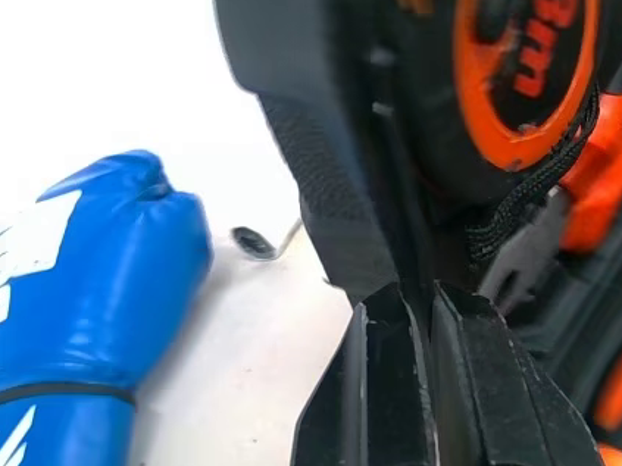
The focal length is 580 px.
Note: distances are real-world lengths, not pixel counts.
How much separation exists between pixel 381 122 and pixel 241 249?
29.2cm

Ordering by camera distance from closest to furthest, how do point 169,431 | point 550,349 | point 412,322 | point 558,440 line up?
point 558,440 → point 412,322 → point 550,349 → point 169,431

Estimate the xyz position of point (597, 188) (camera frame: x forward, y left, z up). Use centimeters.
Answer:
(16.6, -8.5, 1.3)

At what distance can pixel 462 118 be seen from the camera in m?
0.079

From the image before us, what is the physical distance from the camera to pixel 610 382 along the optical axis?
0.140m

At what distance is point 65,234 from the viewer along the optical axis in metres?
0.294

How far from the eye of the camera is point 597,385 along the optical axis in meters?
0.141

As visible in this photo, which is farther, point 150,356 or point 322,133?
point 150,356

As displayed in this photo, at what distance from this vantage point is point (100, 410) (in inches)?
9.76

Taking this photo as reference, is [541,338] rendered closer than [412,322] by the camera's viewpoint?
No

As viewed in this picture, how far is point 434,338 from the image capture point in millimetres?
81

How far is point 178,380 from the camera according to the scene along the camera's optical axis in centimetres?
29.0

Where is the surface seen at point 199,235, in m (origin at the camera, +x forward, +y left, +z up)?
(0.338, 0.063, -0.002)

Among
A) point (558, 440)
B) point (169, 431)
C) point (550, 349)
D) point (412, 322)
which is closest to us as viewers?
point (558, 440)

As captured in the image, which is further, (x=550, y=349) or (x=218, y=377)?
(x=218, y=377)

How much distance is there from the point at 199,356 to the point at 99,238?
76 mm

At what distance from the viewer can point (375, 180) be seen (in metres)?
0.077

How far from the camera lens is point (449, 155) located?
8.1 centimetres

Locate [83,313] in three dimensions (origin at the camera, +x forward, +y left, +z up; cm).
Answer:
(27.4, 10.4, -3.7)

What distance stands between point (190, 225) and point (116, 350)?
3.49 inches
